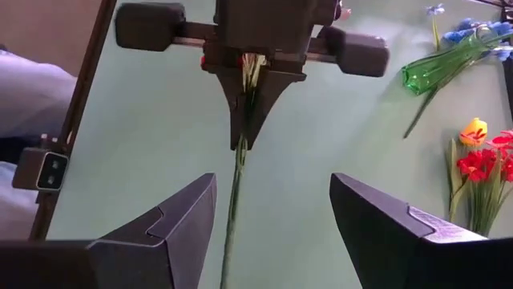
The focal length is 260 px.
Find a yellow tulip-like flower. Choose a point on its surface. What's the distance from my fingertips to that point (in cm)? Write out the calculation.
Where the fingertips would meet: at (280, 186), depth ~ 10.9 cm
Yellow tulip-like flower: at (473, 136), depth ~ 42.5 cm
Ahead = object depth - fingertip depth = 42.5 - 10.9 = 31.6 cm
Right of the fingertips ~ 35.1 cm
Down from the fingertips ~ -2.9 cm
Straight-line distance = sqrt(ahead**2 + right**2 + down**2) = sqrt(31.6**2 + 35.1**2 + (-2.9)**2) = 47.3 cm
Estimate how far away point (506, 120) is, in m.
0.483
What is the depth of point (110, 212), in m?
0.335
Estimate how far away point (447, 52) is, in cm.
39.7
